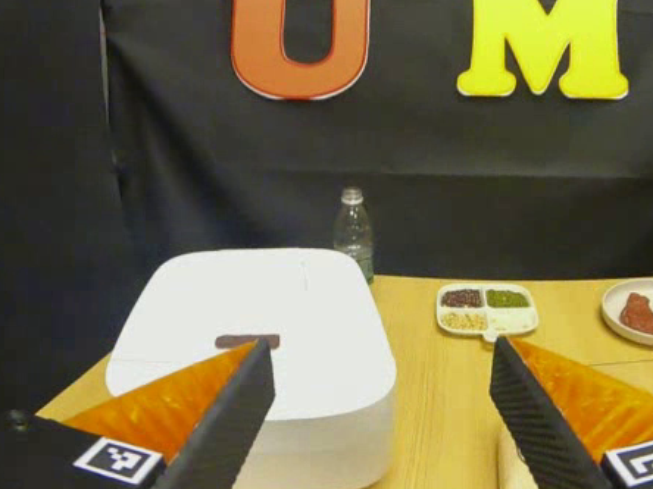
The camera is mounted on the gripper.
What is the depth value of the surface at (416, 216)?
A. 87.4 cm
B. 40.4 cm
A.
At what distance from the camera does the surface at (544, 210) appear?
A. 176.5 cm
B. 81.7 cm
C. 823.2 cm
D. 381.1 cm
B.
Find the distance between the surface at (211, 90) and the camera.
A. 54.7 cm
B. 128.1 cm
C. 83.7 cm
C.
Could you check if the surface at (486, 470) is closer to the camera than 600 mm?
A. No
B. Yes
B.
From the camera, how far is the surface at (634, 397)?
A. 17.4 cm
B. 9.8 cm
B.
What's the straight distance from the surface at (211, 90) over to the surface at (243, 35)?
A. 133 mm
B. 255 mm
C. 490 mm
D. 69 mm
A.
